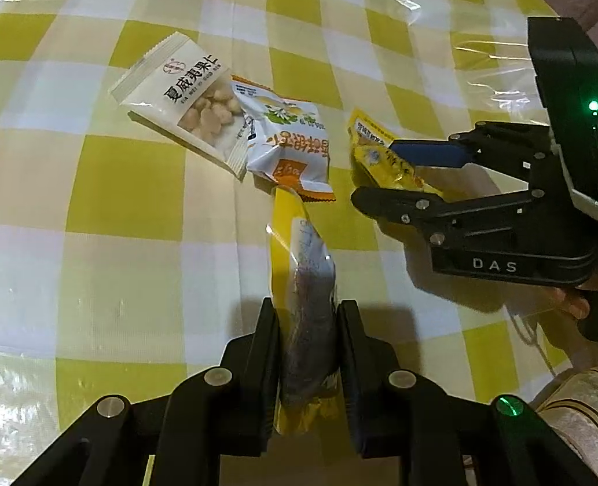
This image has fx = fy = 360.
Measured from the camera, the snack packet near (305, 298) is 9.9 cm away.
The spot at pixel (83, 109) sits 15.9 cm from the camera.
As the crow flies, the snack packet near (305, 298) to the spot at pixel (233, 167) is 10.2 cm.
